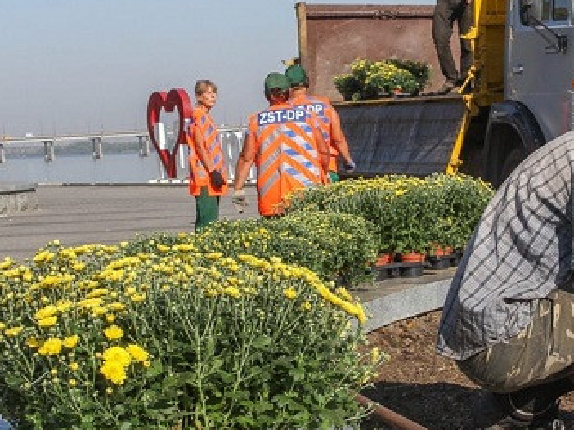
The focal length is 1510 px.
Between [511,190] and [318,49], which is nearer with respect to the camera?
[511,190]

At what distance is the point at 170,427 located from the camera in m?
3.44

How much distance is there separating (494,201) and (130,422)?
5.10 feet

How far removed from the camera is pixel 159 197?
29827 mm

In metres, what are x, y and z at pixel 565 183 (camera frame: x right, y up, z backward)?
(0.80, 0.09, -4.28)

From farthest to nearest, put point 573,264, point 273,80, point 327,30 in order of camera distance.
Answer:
point 327,30 → point 273,80 → point 573,264

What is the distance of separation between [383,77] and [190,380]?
516 inches

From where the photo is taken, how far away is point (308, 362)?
356 cm

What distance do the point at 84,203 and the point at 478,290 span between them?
24.7 meters

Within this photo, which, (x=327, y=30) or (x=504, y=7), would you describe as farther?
(x=327, y=30)

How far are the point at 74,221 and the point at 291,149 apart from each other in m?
11.8

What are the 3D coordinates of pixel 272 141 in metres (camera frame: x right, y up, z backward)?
(-0.10, 0.52, -10.72)

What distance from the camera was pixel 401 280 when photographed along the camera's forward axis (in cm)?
832

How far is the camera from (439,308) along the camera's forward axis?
7.95 m

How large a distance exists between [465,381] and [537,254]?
1.71 metres

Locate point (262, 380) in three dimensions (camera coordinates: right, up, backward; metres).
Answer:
(-0.06, -0.38, -3.52)

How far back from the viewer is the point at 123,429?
11.0 ft

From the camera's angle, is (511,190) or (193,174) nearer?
(511,190)

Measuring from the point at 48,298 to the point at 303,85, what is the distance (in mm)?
7185

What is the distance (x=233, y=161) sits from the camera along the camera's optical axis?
38385 millimetres

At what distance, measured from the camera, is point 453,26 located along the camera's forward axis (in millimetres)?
14795

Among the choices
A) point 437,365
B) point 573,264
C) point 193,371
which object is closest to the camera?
point 193,371

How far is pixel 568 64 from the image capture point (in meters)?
11.4
